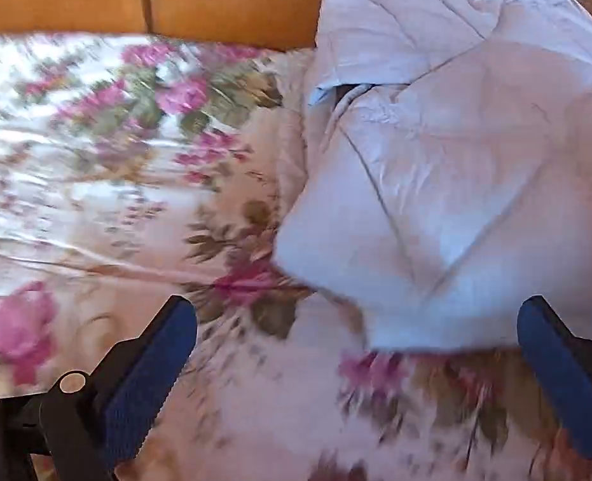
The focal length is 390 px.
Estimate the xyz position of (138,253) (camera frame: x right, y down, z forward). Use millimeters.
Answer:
(-100, 11, 234)

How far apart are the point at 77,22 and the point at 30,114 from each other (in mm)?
149

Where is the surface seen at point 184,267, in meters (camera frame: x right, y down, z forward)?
(-0.066, 0.017, 0.226)

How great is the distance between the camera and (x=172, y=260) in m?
0.230

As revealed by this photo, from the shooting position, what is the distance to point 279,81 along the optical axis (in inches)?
13.74

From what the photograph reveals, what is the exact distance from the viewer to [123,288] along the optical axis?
218 mm

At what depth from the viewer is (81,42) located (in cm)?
40.9

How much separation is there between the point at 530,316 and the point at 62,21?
57.3 centimetres

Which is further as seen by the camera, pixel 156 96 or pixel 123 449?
pixel 156 96

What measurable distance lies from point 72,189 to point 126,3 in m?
0.260

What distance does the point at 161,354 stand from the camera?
0.097m

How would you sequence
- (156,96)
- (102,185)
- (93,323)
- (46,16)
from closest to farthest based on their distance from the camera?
(93,323)
(102,185)
(156,96)
(46,16)

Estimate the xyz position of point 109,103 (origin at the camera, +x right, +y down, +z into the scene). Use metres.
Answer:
(-0.192, -0.129, 0.344)

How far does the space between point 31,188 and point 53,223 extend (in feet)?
0.205

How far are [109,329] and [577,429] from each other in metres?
0.215

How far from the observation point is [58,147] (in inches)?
12.31

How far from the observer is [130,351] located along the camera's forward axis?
0.088 m

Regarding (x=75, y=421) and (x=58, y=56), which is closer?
(x=75, y=421)

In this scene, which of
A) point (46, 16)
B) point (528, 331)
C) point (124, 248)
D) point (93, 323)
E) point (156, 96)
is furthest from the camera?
point (46, 16)

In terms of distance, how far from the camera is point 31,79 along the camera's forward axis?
14.75 inches

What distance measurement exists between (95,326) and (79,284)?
0.035 metres

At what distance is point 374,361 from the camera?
18.2 centimetres

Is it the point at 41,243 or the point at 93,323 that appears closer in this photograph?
the point at 93,323
